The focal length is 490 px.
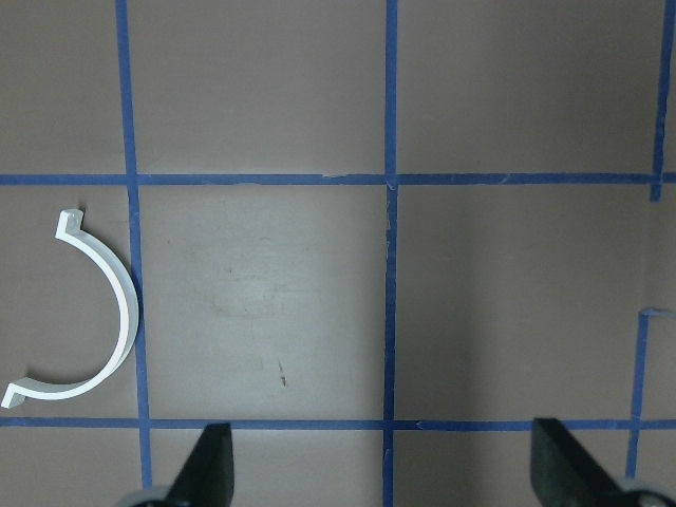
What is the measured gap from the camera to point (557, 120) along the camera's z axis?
441 millimetres

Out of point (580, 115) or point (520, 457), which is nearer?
point (580, 115)

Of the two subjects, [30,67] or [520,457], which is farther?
[520,457]

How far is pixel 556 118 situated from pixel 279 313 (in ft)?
1.018

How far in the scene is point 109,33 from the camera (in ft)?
1.431

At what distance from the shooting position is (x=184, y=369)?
18.77 inches

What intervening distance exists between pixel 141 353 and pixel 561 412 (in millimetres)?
413

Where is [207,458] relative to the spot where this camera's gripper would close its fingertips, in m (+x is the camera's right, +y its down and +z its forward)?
(-0.046, -0.006, -0.038)

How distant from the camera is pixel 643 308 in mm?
463

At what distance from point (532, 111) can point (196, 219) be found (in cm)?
32.2

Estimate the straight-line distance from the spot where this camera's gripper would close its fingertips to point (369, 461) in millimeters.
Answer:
358

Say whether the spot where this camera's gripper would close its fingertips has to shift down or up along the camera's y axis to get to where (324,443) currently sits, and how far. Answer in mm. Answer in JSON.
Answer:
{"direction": "down", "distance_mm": 128}

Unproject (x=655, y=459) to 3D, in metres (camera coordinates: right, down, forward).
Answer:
(0.312, 0.203, 0.483)

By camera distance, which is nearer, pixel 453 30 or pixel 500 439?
pixel 453 30

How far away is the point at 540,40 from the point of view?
43.2cm

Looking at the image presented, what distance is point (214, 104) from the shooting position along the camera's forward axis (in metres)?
0.443

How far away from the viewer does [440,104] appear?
44.0cm

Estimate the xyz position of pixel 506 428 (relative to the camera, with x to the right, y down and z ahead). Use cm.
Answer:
(16.2, 16.9, 48.0)

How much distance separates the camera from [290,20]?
1.420ft

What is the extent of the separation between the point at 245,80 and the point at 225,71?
0.065ft

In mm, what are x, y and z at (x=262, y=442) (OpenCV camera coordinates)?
(-78, 185, 486)

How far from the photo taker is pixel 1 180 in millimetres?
455

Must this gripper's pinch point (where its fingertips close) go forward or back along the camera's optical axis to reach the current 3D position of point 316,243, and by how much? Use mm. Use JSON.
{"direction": "forward", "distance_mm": 299}

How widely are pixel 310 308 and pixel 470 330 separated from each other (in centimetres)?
15.5
